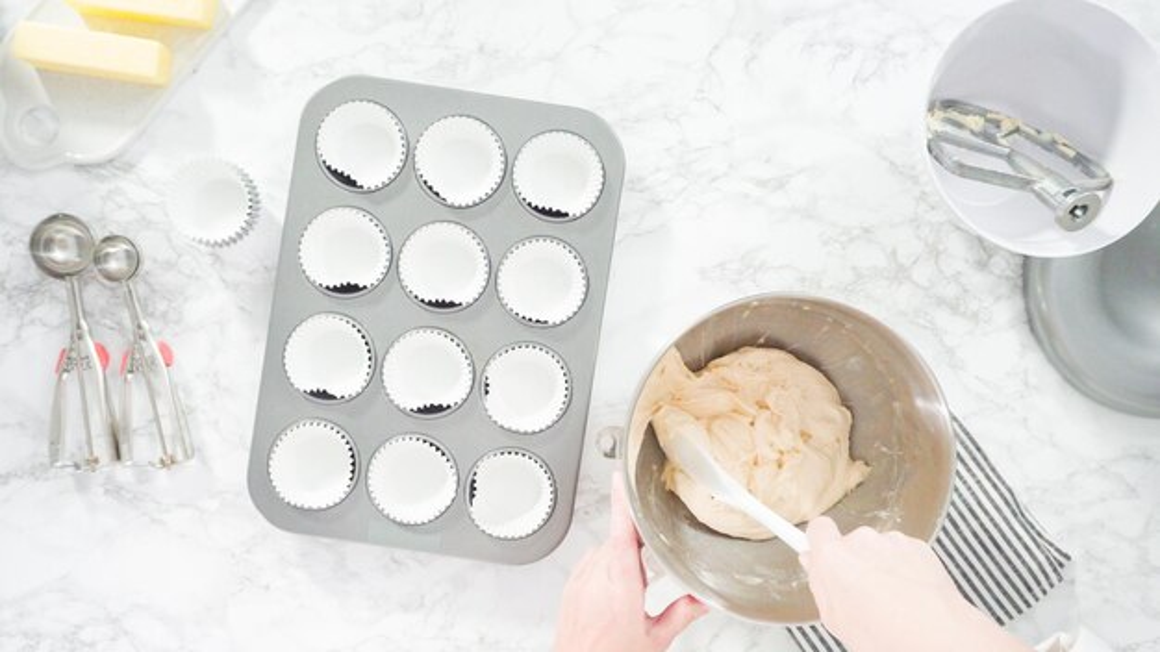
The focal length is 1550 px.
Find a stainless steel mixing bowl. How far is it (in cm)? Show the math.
Location: (877, 439)
Edges: (677, 580), (907, 347)
Apparent size = √((907 - 677)² + (580 - 347)²) = 327 px
Real size ≈ 23.7 cm
Distance from the camera = focal length × real size / apparent size = 1550 × 23.7 / 327 = 112.3 cm
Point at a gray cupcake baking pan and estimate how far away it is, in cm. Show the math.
Location: (434, 321)
Edges: (401, 547), (471, 95)
Apparent size = √((471 - 401)² + (547 - 95)²) = 457 px
Real size ≈ 36.2 cm
Distance from the camera = focal length × real size / apparent size = 1550 × 36.2 / 457 = 122.8 cm
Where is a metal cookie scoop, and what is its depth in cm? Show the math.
Location: (80, 352)
Edges: (60, 213), (89, 467)
Apparent size = √((89 - 60)² + (467 - 213)²) = 256 px
Real size ≈ 20.8 cm
Distance from the camera = focal length × real size / apparent size = 1550 × 20.8 / 256 = 125.9 cm
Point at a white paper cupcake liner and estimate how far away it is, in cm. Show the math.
Location: (345, 250)
Edges: (299, 245), (390, 256)
Apparent size = √((390 - 299)² + (256 - 245)²) = 92 px
Real size ≈ 7.3 cm
Distance from the camera = focal length × real size / apparent size = 1550 × 7.3 / 92 = 123.0 cm
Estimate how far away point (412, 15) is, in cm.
127.2
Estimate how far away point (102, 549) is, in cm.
129.9
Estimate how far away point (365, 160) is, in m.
1.245
